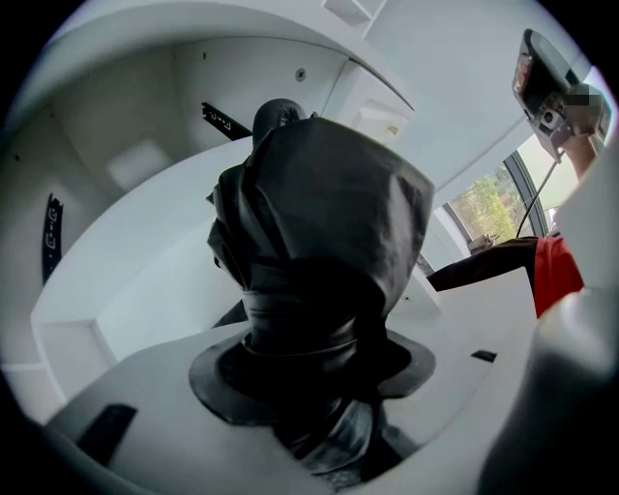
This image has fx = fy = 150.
point (436, 201) z-depth (inches) = 32.3
